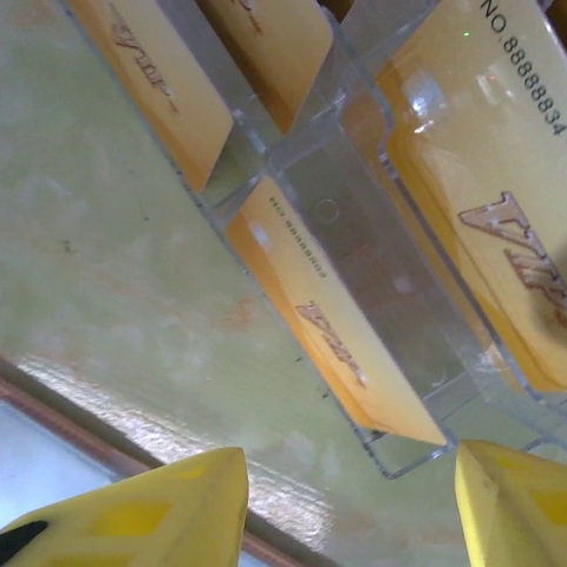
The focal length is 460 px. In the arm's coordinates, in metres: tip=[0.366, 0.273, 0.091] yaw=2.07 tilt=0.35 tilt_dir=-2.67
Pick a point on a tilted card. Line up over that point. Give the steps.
Tilted card: pixel (321, 319)
Spot straight below the gripper: (347, 383)
Offset right in the image ~ -0.008 m
Offset up in the image ~ 0.021 m
Image right, in the arm's axes = (cos(yaw), sin(yaw)) = (cos(2.07), sin(2.07)) = (-0.479, 0.878)
Image up, in the arm's axes = (-sin(yaw), cos(yaw)) = (-0.878, -0.479)
Move = offset right * image right + offset up * image up = -0.008 * (-0.479, 0.878) + 0.021 * (-0.878, -0.479) = (-0.015, -0.017) m
New position = tip + move = (0.366, 0.273) + (-0.015, -0.017) = (0.351, 0.256) m
Length of the move = sqrt((-0.015)**2 + (-0.017)**2) = 0.023 m
Lined up to begin with (within 0.02 m)? 0.023 >= 0.02, so no
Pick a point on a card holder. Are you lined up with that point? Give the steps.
Card holder: pixel (392, 266)
Spot straight below the gripper: (347, 383)
Offset right in the image ~ 0.017 m
Offset up in the image ~ 0.035 m
Image right, in the arm's axes = (cos(yaw), sin(yaw)) = (cos(2.07), sin(2.07)) = (-0.479, 0.878)
Image up, in the arm's axes = (-sin(yaw), cos(yaw)) = (-0.878, -0.479)
Move = offset right * image right + offset up * image up = 0.017 * (-0.479, 0.878) + 0.035 * (-0.878, -0.479) = (-0.039, -0.002) m
New position = tip + move = (0.366, 0.273) + (-0.039, -0.002) = (0.327, 0.271) m
Length of the move = sqrt((-0.039)**2 + (-0.002)**2) = 0.039 m
Lined up (within 0.02 m)? 0.039 >= 0.02, so no
